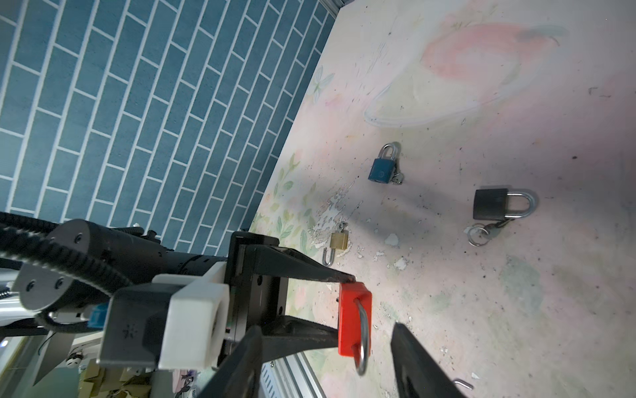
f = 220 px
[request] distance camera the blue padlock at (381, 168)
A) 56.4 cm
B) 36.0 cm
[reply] B) 36.0 cm
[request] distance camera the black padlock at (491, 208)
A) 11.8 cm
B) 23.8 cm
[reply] B) 23.8 cm
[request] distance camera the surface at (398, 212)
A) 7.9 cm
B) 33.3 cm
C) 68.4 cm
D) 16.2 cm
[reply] B) 33.3 cm
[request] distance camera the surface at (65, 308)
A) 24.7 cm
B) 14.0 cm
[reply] B) 14.0 cm
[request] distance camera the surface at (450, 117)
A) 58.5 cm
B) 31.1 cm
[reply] B) 31.1 cm
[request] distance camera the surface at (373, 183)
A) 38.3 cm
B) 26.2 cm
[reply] A) 38.3 cm
